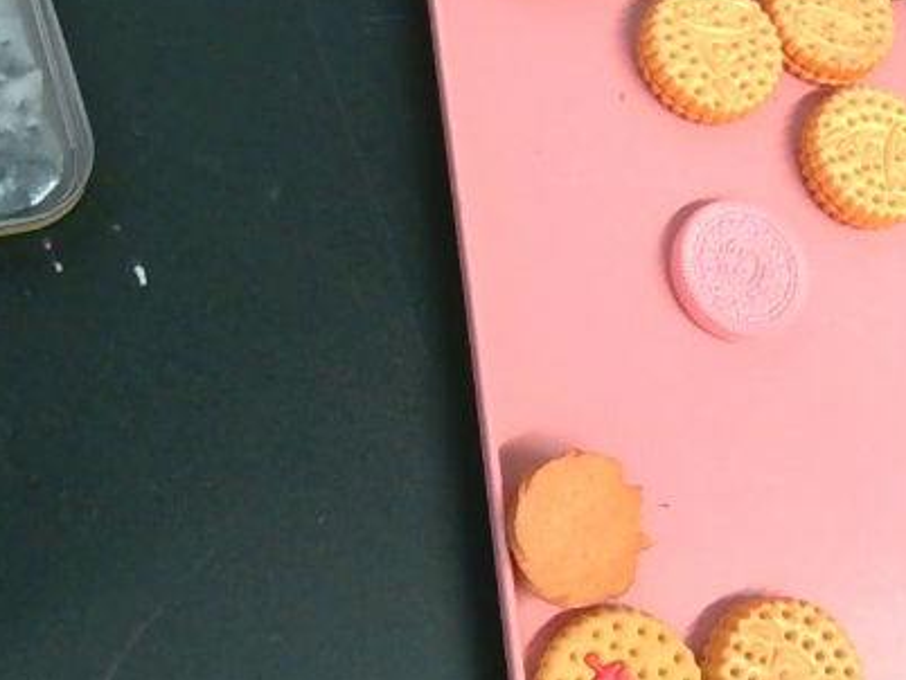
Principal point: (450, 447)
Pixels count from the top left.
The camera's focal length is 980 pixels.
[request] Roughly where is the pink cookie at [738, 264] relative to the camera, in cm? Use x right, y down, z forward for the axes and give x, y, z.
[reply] (8.7, -5.5, 29.7)
